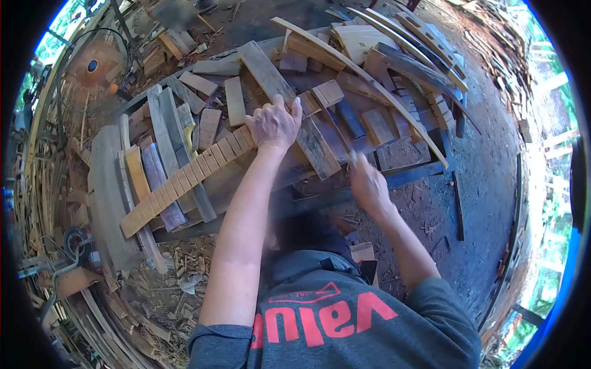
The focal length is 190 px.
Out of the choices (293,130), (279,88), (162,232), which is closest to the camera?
(293,130)

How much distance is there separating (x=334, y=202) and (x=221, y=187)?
26.9 cm

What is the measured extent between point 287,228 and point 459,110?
66.6cm

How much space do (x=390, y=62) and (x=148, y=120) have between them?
2.243ft

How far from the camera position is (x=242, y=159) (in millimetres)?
423

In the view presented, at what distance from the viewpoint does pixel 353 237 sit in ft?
2.200

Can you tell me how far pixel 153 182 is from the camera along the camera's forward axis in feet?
1.231

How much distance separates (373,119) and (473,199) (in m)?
1.544

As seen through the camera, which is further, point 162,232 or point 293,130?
point 162,232

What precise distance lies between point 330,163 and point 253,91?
260 mm

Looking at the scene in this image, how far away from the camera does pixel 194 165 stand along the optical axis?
1.177 ft

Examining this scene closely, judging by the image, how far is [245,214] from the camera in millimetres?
264

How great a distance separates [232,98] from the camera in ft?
1.333

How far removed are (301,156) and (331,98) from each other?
0.147 m

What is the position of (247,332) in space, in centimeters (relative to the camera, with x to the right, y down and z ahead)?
(-5.8, 17.6, 17.1)

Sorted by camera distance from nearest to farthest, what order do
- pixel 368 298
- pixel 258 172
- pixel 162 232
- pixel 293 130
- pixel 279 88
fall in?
pixel 368 298 < pixel 258 172 < pixel 293 130 < pixel 279 88 < pixel 162 232

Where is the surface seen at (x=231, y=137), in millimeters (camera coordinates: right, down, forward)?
(-131, -97, 364)

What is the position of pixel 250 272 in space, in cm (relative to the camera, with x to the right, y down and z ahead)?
(-6.4, 12.3, 24.3)

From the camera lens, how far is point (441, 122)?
0.418 m

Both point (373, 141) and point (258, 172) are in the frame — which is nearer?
point (258, 172)

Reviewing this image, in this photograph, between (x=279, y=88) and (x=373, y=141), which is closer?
(x=279, y=88)

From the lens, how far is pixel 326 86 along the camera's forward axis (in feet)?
1.227

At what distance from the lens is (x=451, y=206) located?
1105mm
